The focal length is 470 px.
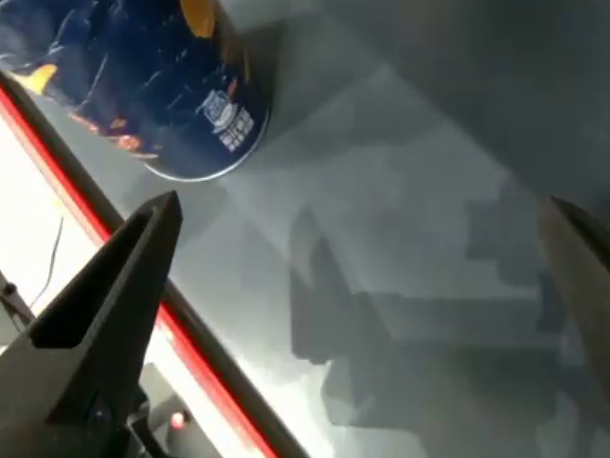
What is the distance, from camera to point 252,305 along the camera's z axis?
21.2cm

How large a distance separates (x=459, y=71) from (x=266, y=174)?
105mm

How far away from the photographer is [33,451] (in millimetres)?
63

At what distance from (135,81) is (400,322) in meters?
0.136

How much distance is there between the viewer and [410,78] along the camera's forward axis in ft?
0.730

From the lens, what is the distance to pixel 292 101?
23.2 centimetres

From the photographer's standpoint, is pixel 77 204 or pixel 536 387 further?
pixel 77 204

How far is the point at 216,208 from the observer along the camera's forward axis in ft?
0.741

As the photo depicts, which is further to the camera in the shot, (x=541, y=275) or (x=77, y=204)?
(x=77, y=204)

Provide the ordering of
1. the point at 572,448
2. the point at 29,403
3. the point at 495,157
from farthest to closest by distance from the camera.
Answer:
the point at 495,157 > the point at 572,448 > the point at 29,403

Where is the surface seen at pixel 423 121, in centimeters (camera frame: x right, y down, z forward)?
(5.6, -5.1, 21.7)

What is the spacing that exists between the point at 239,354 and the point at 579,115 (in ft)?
0.614

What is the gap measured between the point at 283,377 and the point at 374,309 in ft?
0.160

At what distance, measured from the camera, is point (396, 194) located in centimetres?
21.1

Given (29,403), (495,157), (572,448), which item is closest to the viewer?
(29,403)

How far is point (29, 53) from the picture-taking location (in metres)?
0.118

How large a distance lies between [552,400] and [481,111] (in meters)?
0.128

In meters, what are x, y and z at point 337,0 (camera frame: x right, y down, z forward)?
(0.017, -0.119, 0.240)

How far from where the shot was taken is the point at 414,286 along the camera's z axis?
200mm

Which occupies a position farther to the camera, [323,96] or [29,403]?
[323,96]

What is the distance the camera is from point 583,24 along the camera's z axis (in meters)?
0.212

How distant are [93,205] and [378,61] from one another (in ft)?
0.521

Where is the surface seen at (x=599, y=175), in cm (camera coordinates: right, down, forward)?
(12.9, -2.3, 19.6)
